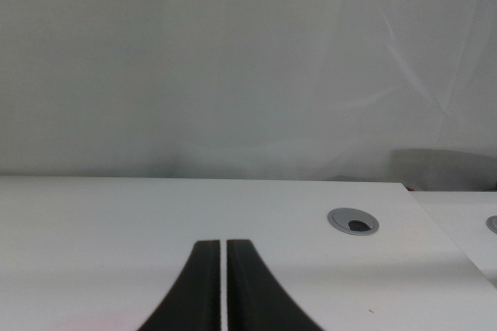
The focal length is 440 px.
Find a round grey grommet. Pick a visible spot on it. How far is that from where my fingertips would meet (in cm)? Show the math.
Where the fingertips would meet: at (233, 271), depth ~ 11.9 cm
Round grey grommet: at (353, 221), depth ~ 51.8 cm
Ahead = object depth - fingertip depth = 51.8 - 11.9 = 39.9 cm
Right of the fingertips ~ 16.2 cm
Down from the fingertips ~ 4.8 cm
Distance = sqrt(ahead**2 + right**2 + down**2) = sqrt(39.9**2 + 16.2**2 + 4.8**2) = 43.3 cm
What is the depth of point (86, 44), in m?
0.528
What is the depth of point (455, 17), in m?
0.584
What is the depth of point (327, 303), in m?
0.391
